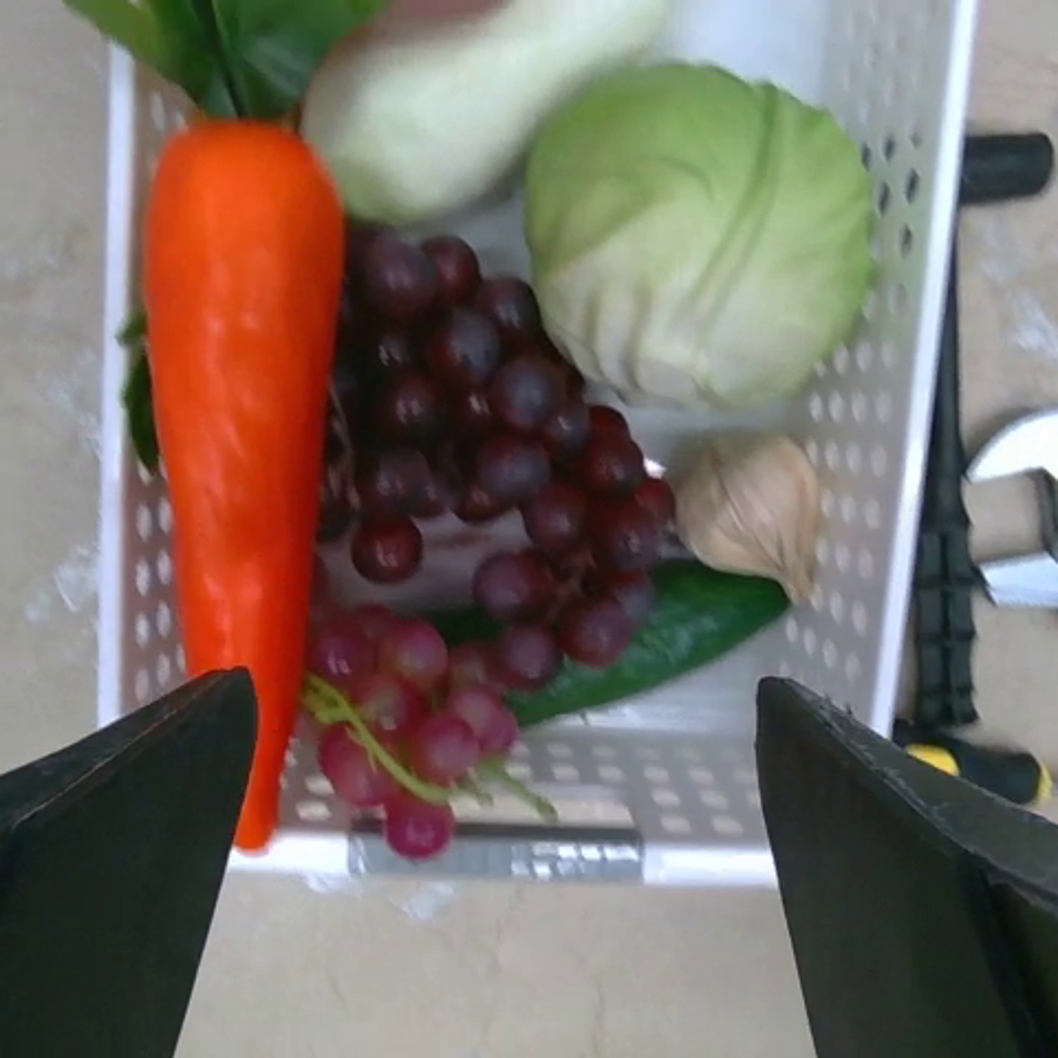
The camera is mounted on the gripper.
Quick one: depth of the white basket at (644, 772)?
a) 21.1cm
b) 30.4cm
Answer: b
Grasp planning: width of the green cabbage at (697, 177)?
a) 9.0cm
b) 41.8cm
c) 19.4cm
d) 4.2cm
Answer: a
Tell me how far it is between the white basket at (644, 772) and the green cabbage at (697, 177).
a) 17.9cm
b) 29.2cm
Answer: a
